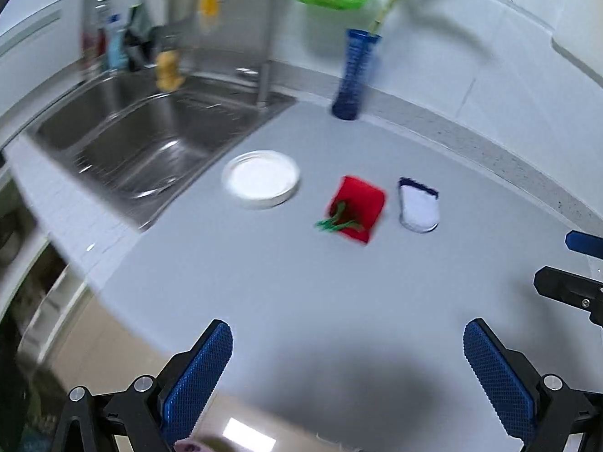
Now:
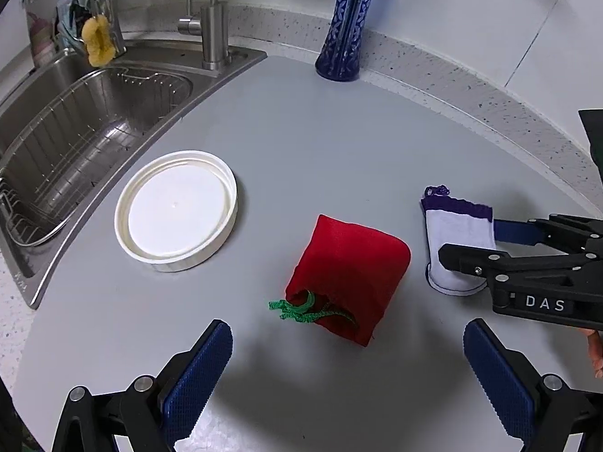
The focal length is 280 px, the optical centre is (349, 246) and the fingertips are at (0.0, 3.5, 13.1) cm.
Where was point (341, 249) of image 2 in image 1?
[354, 191]
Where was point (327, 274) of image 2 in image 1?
[346, 203]
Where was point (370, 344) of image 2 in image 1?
[368, 243]
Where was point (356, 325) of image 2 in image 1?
[360, 233]
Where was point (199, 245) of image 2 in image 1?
[275, 194]
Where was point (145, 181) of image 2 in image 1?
[238, 164]
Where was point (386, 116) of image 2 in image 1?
[376, 142]
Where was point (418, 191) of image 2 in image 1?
[396, 179]
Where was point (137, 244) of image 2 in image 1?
[238, 193]
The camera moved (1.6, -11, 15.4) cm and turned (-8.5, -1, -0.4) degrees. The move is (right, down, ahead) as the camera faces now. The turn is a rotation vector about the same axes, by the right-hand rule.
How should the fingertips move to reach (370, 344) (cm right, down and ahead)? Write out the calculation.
In image 1: (368, 243)
Lens distortion: small
Without the rotation = (368, 243) rotated by (8.5, 1, 0.4) degrees = (373, 201)
Shift in y = 201 − 344 = -143 px
Pixels from centre = 201 − 246 = -45 px
Depth = (focal length × move down − pixels from centre × move ahead) ÷ shift = (280 × (-11) − (-45) × 15.4) ÷ (-143) = (-3080 − (-693)) ÷ (-143) = -2387 ÷ (-143) = 16.7 cm
Right of the camera ≈ 1.3 cm
Down from the camera ≈ 6.1 cm
From the fingertips = (right, down, depth) − fingertips = (1.3, 6.1, 16.7) − (0.0, 3.5, 13.1) = (1.3, 2.6, 3.6) cm
Would the fingertips close on that exact spot? no
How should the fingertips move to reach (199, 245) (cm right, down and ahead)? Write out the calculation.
In image 1: (275, 194)
Lens distortion: noticeable, but triangulation still works here
Without the rotation = (275, 194) rotated by (8.5, 1, 0.4) degrees = (278, 149)
Shift in y = 149 − 245 = -96 px
Pixels from centre = 149 − 246 = -97 px
Depth = (focal length × move down − pixels from centre × move ahead) ÷ shift = (280 × (-11) − (-97) × 15.4) ÷ (-96) = (-3080 − (-1493.8)) ÷ (-96) = -1586.2 ÷ (-96) = 16.5 cm
Right of the camera ≈ -9.8 cm
Down from the camera ≈ -0.1 cm
From the fingertips = (right, down, depth) − fingertips = (-9.8, -0.1, 16.5) − (0.0, 3.5, 13.1) = (-9.8, -3.6, 3.4) cm
Would the fingertips close on that exact spot? no
